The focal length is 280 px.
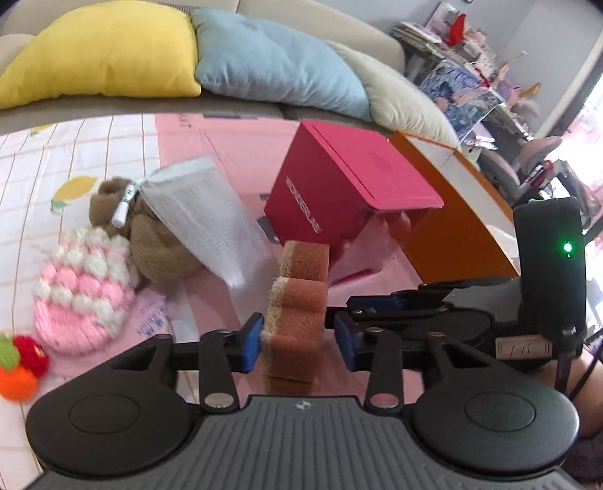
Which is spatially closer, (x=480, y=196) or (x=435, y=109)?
(x=480, y=196)

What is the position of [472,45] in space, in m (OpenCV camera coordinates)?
(1.102, -1.355, 1.203)

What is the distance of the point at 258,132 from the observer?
427 millimetres

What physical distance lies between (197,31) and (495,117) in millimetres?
1691

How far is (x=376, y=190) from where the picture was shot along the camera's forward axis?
211 mm

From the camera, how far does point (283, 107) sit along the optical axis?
56.7cm

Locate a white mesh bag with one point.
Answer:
[210, 215]

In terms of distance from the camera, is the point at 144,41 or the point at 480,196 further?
the point at 480,196

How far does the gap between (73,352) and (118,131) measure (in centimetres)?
30.7

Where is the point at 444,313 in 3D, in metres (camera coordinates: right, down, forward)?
(0.082, 0.036, 0.147)

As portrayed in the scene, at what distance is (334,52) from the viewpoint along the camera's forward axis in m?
0.633

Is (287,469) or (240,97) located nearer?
(287,469)

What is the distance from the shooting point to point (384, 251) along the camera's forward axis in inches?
11.78

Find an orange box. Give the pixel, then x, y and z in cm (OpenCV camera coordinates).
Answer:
(463, 226), at (19.5, -3.1, 30.1)

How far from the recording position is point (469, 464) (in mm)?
35

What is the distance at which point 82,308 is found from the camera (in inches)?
5.78

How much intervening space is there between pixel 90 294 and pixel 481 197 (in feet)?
1.933

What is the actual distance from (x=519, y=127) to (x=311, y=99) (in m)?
1.681

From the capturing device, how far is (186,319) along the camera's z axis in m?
0.212
